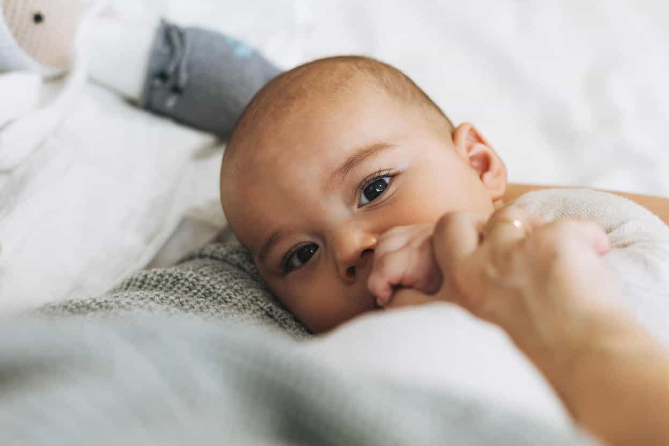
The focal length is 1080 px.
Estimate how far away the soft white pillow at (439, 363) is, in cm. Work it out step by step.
Endpoints: (306, 346), (563, 407)
Physical size ≈ 8.5 cm
Size in the image = sqrt((563 - 306)^2 + (407 - 346)^2) = 264 px
Distance from the camera = focal length * physical size / size in the image = 1080 * 8.5 / 264 = 34.8 cm
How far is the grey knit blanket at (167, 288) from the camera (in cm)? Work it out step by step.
Endpoints: (45, 311), (308, 334)
Physical size ≈ 11.7 cm
Size in the image = sqrt((308 - 45)^2 + (334 - 311)^2) = 264 px
Distance from the camera = focal length * physical size / size in the image = 1080 * 11.7 / 264 = 47.9 cm
